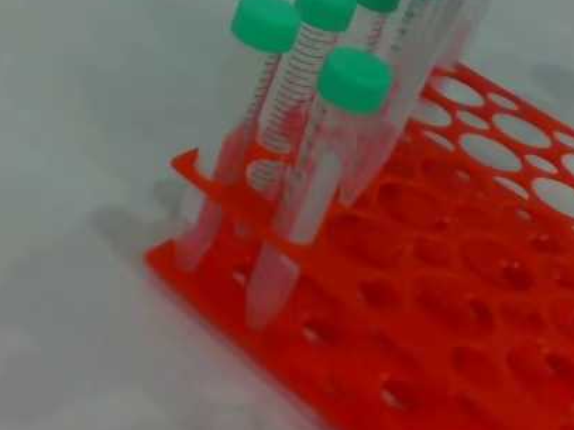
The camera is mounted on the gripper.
Question: Need to know the nearer one: point x=4, y=74 or point x=271, y=401.
Answer: point x=271, y=401

Question: distance from camera to the tilted test tube @ x=436, y=11?
Answer: approx. 0.306 metres

Question: Which has the larger distance to the camera, point x=150, y=301 or point x=444, y=375?
Answer: point x=150, y=301

Question: Compute the depth of point x=186, y=299 in camera coordinates.
Answer: approx. 0.310 metres

